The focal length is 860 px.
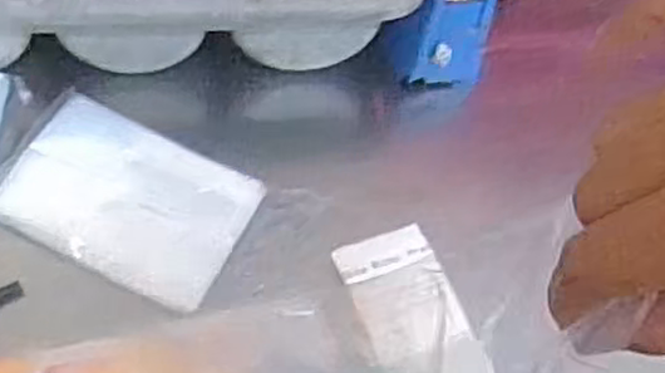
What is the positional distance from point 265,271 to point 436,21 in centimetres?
20.3

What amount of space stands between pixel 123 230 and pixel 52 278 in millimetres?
55

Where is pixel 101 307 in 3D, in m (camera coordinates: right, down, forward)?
(-0.145, 0.075, 0.526)

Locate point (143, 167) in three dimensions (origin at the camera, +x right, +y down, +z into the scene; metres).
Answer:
(-0.126, -0.013, 0.566)

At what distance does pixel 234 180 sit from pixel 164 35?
108 millimetres

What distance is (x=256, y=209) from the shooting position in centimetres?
55.6

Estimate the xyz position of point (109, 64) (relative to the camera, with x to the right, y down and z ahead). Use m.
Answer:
(-0.154, -0.085, 0.591)

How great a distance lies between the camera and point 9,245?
1.730 feet

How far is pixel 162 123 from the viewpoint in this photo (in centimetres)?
62.8

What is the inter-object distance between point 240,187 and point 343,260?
0.271 ft

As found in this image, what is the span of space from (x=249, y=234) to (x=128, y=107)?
14.2 centimetres

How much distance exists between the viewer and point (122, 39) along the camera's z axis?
566 millimetres

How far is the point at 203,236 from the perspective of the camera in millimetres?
550

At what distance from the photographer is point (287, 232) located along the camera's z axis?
0.549 metres

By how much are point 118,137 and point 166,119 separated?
0.206ft

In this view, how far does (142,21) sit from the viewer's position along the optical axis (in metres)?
0.552

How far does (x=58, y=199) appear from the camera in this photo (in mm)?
546

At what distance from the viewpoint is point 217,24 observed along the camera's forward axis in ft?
1.841
